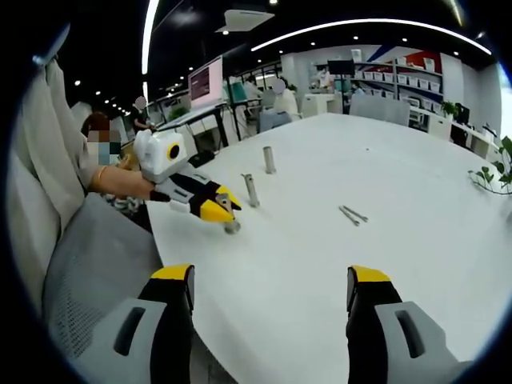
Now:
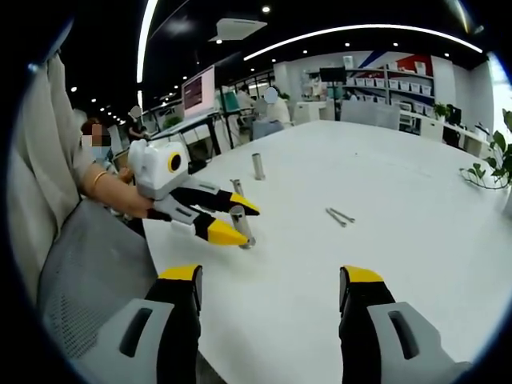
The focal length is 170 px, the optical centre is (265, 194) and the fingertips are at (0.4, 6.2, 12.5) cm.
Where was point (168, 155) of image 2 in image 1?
[168, 145]
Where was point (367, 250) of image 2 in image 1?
[377, 249]
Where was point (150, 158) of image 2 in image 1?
[152, 147]
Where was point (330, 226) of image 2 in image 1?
[343, 224]
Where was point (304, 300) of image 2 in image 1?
[312, 298]
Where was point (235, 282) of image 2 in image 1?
[238, 275]
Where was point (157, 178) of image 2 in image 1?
[157, 164]
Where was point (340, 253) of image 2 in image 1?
[351, 252]
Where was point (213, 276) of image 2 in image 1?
[217, 270]
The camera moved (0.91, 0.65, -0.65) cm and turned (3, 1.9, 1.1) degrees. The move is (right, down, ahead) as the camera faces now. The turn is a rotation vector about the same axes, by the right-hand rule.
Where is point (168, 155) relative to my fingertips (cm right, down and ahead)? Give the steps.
Same point in image 1: (168, 145)
Lens distortion: too large to triangulate
Depth by eye ≈ 18.3 cm
Right of the camera ≈ -12.0 cm
Down from the camera ≈ -4.9 cm
Offset = (right, down, depth) − fingertips = (-12.0, -4.9, 18.3) − (0.4, 6.2, 12.5) = (-12.4, -11.1, 5.8) cm
Between the fingers? no
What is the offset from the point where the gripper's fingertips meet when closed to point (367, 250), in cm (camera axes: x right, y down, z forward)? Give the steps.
Same point in image 1: (377, 249)
Lens distortion: too large to triangulate
Depth by eye ≈ 19.4 cm
Right of the camera ≈ 14.1 cm
Down from the camera ≈ 7.6 cm
Offset = (right, down, depth) − fingertips = (14.1, 7.6, 19.4) − (0.4, 6.2, 12.5) = (13.7, 1.4, 6.9) cm
Between the fingers? no
